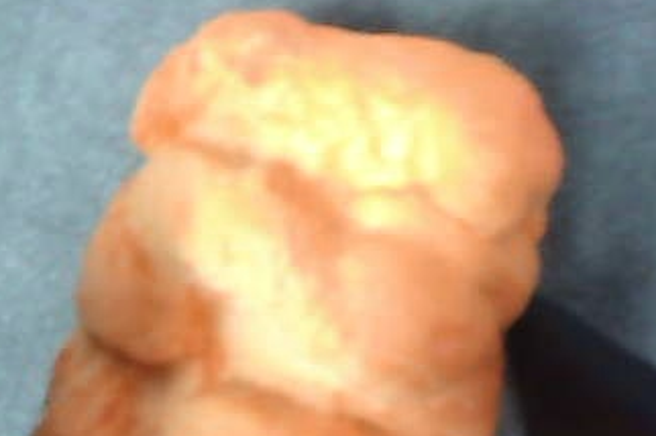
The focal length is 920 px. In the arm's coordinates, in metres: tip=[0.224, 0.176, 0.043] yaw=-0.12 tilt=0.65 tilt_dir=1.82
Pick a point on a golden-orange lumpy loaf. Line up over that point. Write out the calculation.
Golden-orange lumpy loaf: at (296, 308)
Going straight down, the gripper lands at: (241, 321)
Offset right in the image ≈ 0.012 m
Offset up in the image ≈ 0.001 m
Image right, in the arm's axes = (cos(yaw), sin(yaw)) = (cos(-0.12), sin(-0.12)) = (0.993, -0.120)
Image up, in the arm's axes = (-sin(yaw), cos(yaw)) = (0.120, 0.993)
Move = offset right · image right + offset up · image up = 0.012 · (0.993, -0.120) + 0.001 · (0.120, 0.993) = (0.012, 0.000) m
Goal = tip + move = (0.224, 0.176) + (0.012, 0.000) = (0.236, 0.176) m
Distance to move = √(0.012² + 0.000²) = 0.012 m
Lined up before moving (within 0.02 m)? 0.012 < 0.02, so yes
